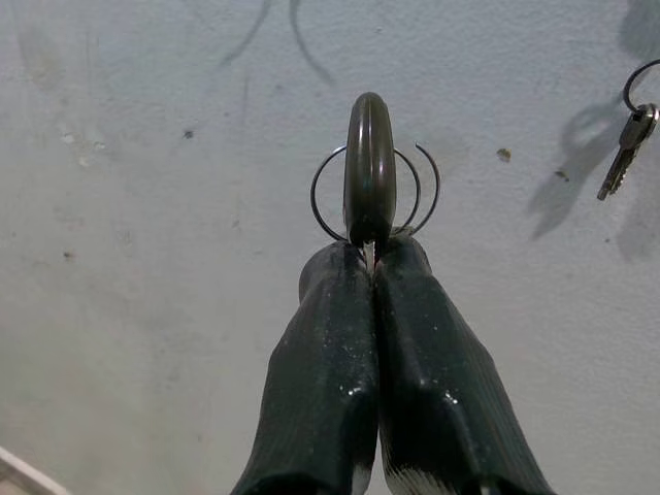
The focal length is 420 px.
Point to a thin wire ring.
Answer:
[418,189]

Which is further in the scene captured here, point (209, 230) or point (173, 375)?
point (173, 375)

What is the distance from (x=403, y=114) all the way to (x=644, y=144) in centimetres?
12.4

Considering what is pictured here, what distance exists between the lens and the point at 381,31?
243 mm

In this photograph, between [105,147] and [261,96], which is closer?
[261,96]

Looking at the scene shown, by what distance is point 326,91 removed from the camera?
0.270 m

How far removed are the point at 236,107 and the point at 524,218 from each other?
20.9 cm

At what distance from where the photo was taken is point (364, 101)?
9.2cm

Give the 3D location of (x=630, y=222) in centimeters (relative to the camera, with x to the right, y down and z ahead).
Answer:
(16.1, -1.0, 22.0)

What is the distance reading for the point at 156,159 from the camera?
0.354 metres

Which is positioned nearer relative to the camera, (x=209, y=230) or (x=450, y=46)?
(x=450, y=46)

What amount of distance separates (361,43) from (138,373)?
42.5 cm

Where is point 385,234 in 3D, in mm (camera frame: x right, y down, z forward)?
(13, -1, 94)

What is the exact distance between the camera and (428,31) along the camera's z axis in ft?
0.762

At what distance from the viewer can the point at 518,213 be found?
24.3cm

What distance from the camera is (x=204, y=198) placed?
34.4 centimetres

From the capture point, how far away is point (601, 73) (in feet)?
0.670

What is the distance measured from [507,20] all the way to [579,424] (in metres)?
0.253
